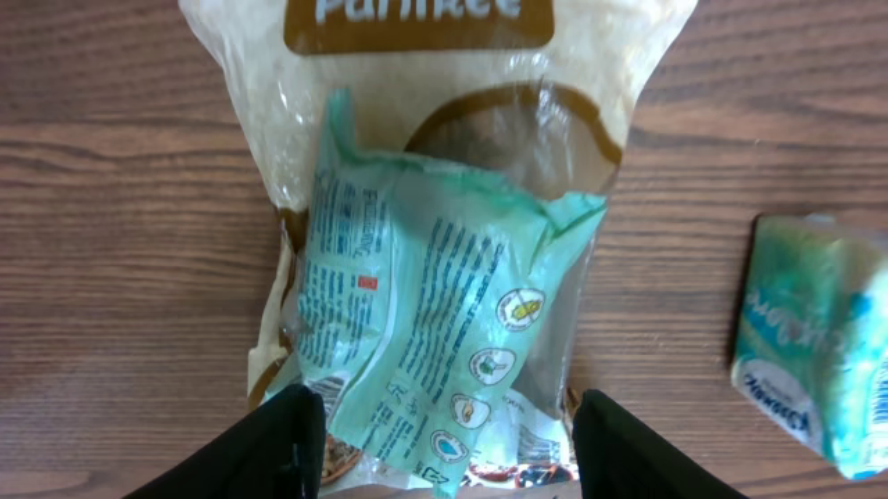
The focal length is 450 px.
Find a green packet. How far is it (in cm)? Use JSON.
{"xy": [809, 373], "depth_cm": 14.9}
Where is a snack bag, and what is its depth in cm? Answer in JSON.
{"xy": [433, 54], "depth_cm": 11.3}
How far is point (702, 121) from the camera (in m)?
0.159
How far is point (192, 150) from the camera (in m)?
0.166
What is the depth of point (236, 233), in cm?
17.6
